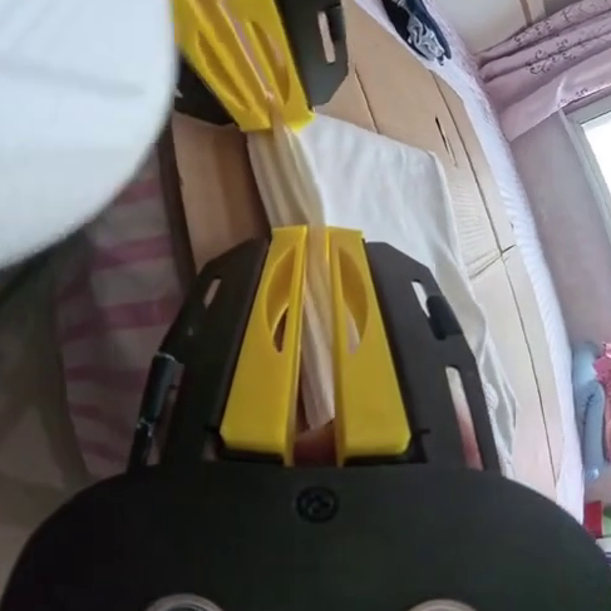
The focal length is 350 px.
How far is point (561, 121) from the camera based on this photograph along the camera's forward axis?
2161 millimetres

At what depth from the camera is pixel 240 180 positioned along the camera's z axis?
0.26 m

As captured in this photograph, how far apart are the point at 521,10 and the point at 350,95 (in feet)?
8.95

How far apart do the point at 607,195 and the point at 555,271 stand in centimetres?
82.7

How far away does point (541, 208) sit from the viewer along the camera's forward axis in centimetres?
245.4

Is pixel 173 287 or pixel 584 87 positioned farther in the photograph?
pixel 584 87

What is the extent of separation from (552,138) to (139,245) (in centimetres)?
321.0

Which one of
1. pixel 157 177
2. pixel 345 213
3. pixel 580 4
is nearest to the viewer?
pixel 157 177

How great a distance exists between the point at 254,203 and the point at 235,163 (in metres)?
0.04

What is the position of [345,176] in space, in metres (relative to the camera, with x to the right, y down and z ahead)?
(0.040, -0.126, 0.329)

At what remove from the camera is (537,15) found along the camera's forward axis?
69.87 inches

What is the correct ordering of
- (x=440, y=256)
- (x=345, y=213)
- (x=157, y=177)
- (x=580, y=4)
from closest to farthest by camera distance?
(x=157, y=177) → (x=345, y=213) → (x=440, y=256) → (x=580, y=4)

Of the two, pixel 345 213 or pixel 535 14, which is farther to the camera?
pixel 535 14

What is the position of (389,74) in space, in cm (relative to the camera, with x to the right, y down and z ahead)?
(17.3, -46.0, 59.9)

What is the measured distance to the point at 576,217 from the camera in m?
2.32

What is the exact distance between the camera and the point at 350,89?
43.0cm

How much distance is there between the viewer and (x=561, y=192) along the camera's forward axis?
2.34 metres

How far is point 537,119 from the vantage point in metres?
2.17

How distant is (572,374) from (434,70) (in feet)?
7.55

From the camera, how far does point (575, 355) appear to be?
2.32 metres

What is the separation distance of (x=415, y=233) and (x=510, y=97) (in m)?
2.85

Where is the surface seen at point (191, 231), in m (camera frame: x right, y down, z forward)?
(-0.077, -0.048, 0.226)

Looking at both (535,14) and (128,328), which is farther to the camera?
(535,14)
